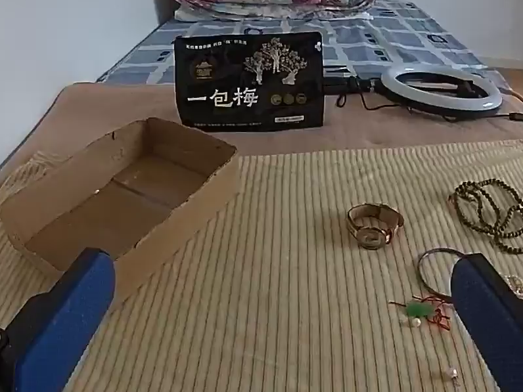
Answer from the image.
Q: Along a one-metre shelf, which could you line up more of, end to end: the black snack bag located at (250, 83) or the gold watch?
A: The gold watch
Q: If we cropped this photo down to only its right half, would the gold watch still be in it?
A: Yes
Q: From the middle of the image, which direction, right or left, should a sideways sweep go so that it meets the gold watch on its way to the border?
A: Right
